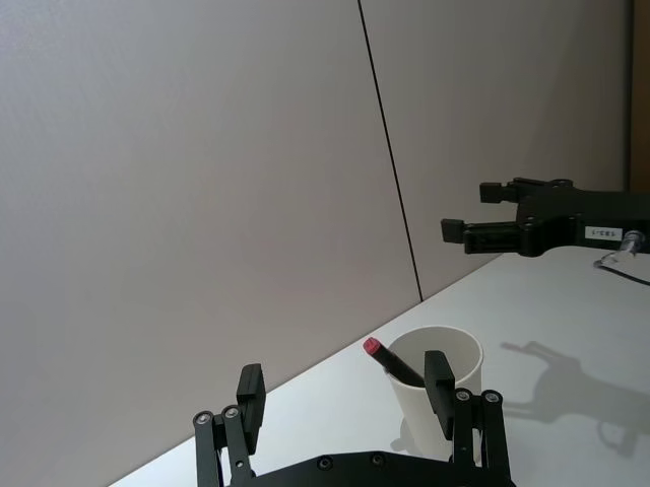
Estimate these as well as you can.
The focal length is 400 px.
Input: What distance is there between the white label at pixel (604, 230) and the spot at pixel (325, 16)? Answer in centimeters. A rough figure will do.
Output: 38 centimeters
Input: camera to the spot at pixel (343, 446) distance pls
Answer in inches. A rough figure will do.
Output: 16 inches
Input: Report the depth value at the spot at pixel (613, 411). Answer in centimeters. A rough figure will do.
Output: 39 centimeters
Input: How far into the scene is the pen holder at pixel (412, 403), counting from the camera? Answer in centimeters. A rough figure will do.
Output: 32 centimeters
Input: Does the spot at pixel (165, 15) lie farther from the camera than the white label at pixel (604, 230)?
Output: yes
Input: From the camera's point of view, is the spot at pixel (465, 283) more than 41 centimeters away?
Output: yes
